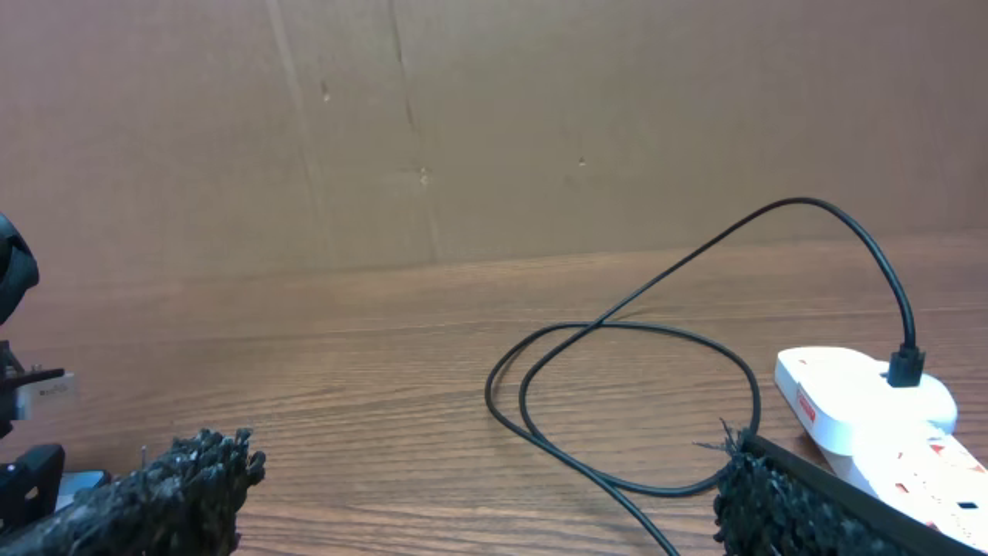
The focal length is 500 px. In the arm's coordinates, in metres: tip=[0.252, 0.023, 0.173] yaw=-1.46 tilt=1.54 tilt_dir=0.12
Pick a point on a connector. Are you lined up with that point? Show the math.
Connector: at (906, 360)
Going straight down, the gripper lands: below the image
Gap right in the image ≈ 0.223 m
Gap up in the image ≈ 0.166 m
Image right, in the arm's axes = (cos(yaw), sin(yaw)) = (cos(-1.46), sin(-1.46)) = (0.111, -0.994)
Image up, in the arm's axes = (-sin(yaw), cos(yaw)) = (0.994, 0.111)
Move = gap right × image right + gap up × image up = 0.223 × (0.111, -0.994) + 0.166 × (0.994, 0.111) = (0.190, -0.203) m
New position = tip + move = (0.252, 0.023) + (0.190, -0.203) = (0.442, -0.180) m
Length of the move = √(0.190² + (-0.203)²) = 0.278 m
Lined up (within 0.02 m)? 0.278 ≥ 0.02, so no
